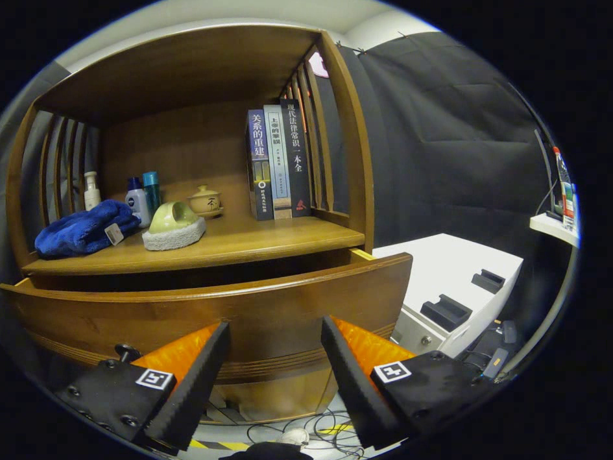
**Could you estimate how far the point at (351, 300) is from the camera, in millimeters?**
151 mm.

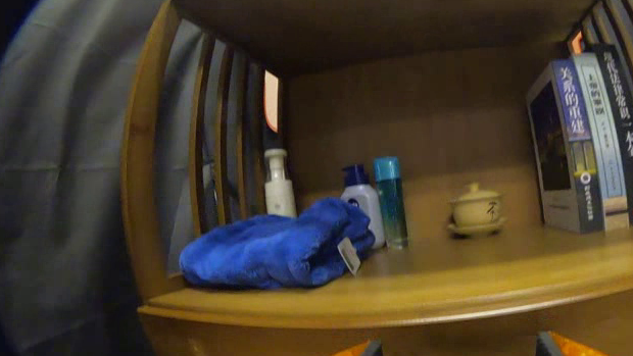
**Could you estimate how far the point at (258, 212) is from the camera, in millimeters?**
544 mm.

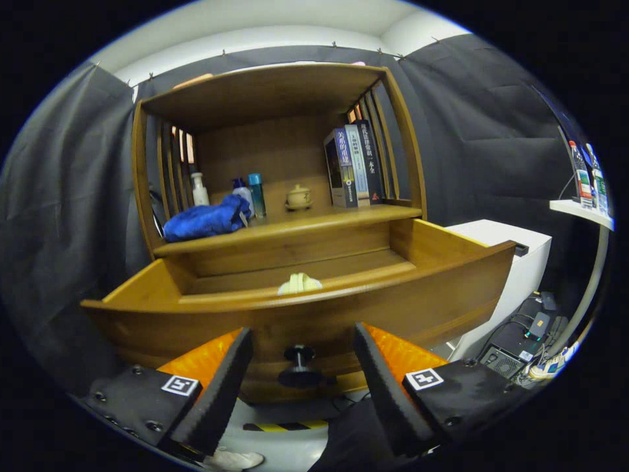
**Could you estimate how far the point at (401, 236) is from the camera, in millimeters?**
474 mm.

